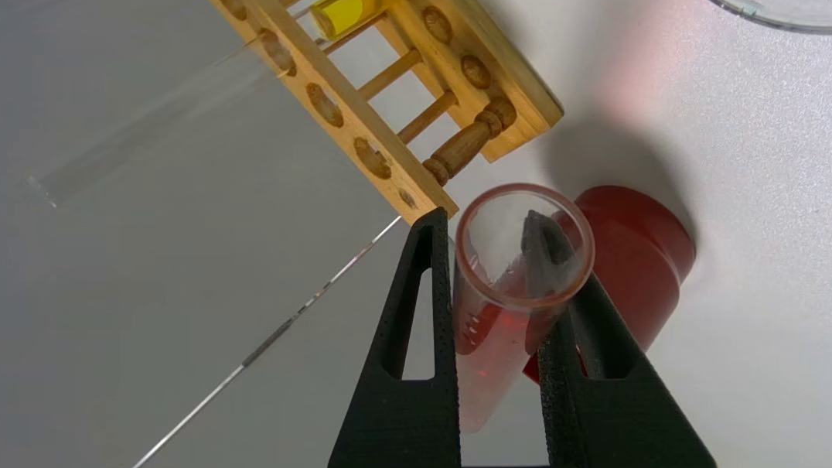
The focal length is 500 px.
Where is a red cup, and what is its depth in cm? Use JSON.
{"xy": [646, 249], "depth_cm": 23.3}
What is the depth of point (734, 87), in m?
0.18
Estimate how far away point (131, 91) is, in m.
0.37
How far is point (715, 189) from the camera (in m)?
0.22
